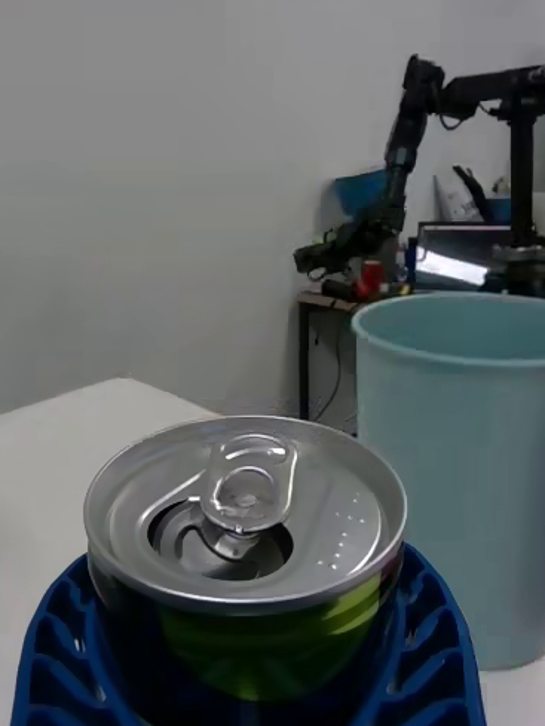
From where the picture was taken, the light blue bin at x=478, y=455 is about 0.34 meters away.
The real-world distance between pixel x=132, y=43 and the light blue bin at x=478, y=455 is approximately 1.42 meters.
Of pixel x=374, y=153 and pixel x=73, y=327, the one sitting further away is pixel x=374, y=153.
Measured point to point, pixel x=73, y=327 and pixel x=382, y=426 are 1.20 meters apart.
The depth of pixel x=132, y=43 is 1.39 meters.
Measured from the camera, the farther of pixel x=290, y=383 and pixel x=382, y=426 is pixel x=290, y=383.
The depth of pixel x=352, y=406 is 2.34 meters.
